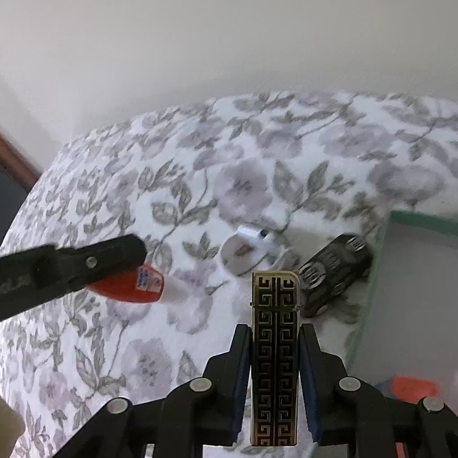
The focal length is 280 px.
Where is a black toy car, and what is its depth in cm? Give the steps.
Location: (334, 271)
Endpoints: (313, 255), (344, 291)
Apparent size = √((344 - 313)² + (291 - 255)²) = 48 px
Real size ≈ 3.4 cm
Distance = focal length × real size / apparent size = 280 × 3.4 / 48 = 19.8 cm
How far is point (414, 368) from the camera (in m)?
0.157
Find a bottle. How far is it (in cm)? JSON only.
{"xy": [126, 287], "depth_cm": 13.5}
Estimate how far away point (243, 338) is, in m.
0.106
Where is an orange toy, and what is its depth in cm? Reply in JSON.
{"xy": [412, 390], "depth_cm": 13.4}
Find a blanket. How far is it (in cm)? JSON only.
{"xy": [220, 168], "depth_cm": 28.4}
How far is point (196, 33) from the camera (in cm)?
29.6
